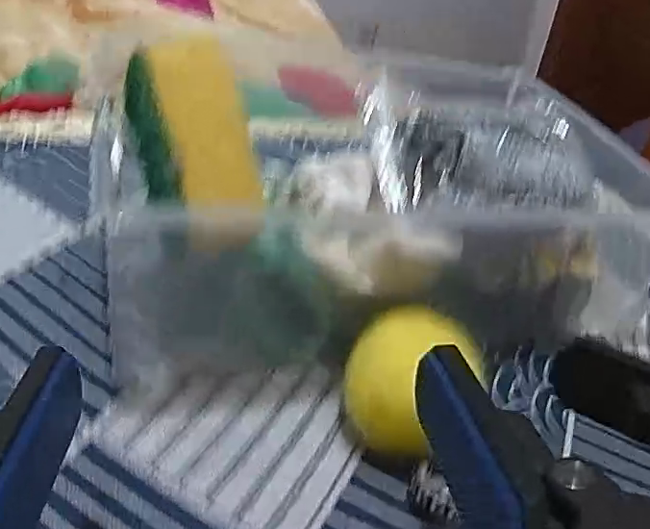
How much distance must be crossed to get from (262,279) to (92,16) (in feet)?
1.941

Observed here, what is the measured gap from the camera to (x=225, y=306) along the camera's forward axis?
0.581ft

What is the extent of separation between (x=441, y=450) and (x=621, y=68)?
2.213 metres

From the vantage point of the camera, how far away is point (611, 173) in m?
0.281

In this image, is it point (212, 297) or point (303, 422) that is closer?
point (212, 297)

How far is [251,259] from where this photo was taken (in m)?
0.166

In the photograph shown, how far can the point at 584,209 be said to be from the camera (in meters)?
0.211

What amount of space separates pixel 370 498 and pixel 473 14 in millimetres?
2176

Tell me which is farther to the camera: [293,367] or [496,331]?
[496,331]

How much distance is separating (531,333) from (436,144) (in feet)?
0.315

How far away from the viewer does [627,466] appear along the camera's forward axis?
0.205 metres

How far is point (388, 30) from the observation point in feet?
6.220

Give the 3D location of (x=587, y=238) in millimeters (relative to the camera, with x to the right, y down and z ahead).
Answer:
(102, -8, 214)

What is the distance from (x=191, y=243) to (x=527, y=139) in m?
0.135

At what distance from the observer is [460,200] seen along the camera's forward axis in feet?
0.679

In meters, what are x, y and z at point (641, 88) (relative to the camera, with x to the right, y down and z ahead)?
(1.154, -0.588, 1.839)

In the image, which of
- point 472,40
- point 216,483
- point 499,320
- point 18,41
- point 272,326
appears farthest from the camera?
point 472,40

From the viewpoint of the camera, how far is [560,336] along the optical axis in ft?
0.846

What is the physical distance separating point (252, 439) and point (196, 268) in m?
0.061

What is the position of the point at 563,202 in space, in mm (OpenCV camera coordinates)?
(91, -21, 210)

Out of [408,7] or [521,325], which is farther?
[408,7]

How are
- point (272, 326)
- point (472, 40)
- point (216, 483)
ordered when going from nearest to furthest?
point (216, 483) < point (272, 326) < point (472, 40)

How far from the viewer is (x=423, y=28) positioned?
196.3cm
